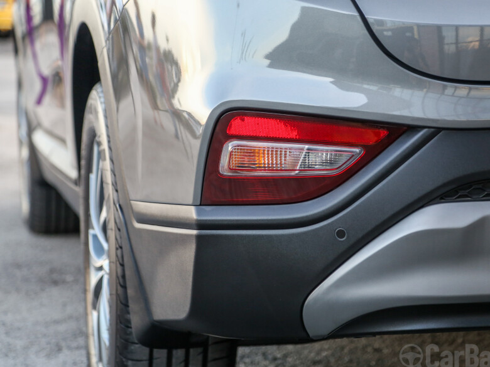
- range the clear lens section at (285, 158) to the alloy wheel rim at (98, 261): 0.80m.
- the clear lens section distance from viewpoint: 2.08m.
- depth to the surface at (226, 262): 2.07m.
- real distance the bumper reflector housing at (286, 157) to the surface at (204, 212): 0.18m.
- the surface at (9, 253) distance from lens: 4.01m.
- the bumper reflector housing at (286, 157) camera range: 2.08m.
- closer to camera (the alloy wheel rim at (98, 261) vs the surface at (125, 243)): The surface at (125, 243).
